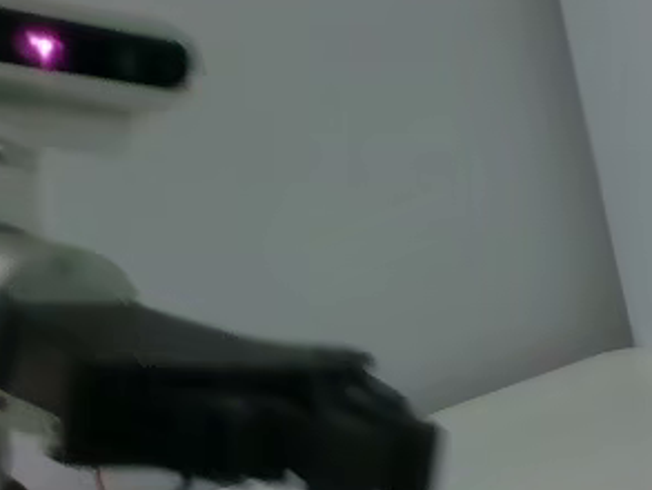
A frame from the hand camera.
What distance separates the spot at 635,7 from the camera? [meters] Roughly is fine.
0.79 m.
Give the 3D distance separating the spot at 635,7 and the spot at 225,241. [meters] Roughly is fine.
0.28 m.
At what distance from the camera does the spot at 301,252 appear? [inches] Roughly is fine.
34 in.
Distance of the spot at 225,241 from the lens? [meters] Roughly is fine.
0.84 m.
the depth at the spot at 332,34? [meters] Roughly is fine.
0.84 m.
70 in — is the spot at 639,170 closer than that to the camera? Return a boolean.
True
